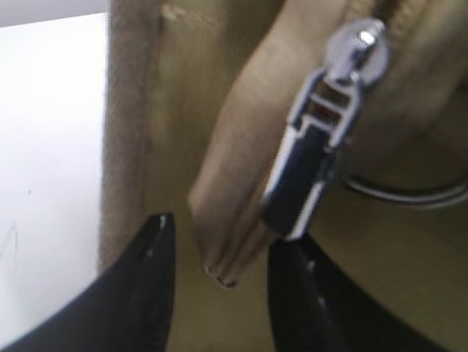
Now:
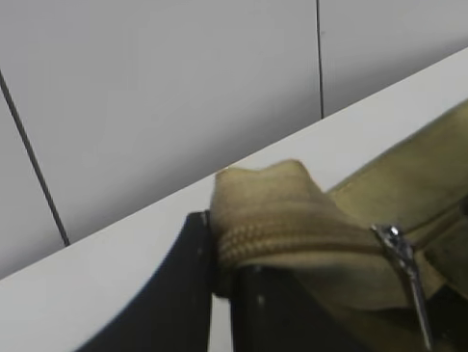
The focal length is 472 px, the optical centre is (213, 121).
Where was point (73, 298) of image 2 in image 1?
out of view
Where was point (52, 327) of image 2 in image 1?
out of view
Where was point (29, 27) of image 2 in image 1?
out of view
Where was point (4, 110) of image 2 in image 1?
out of view
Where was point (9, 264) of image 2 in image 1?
out of view
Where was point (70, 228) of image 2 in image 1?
out of view
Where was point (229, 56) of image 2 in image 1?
out of view
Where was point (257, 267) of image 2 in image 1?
on the gripper
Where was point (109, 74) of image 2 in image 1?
out of view
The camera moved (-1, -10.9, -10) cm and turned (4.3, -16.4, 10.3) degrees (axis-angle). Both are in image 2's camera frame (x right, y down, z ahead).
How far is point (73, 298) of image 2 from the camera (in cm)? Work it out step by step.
In image 1: out of view, so can't triangulate
Depth by eye ≈ 41.6 cm
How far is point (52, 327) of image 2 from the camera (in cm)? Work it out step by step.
In image 1: out of view, so can't triangulate
Depth by eye ≈ 39.3 cm
